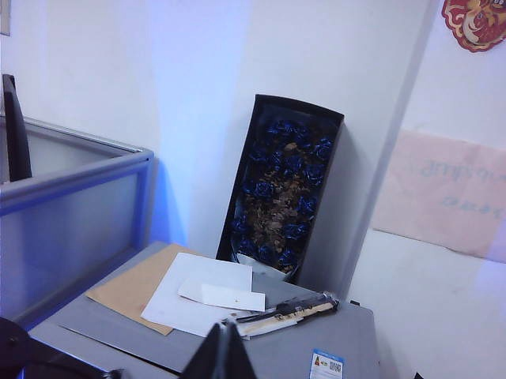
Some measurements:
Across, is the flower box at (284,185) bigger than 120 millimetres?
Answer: Yes
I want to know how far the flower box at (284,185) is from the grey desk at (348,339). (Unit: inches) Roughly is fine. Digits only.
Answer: 16
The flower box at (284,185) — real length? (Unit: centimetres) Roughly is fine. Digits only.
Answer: 39
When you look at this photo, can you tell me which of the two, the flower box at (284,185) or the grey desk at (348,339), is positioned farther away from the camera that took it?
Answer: flower box
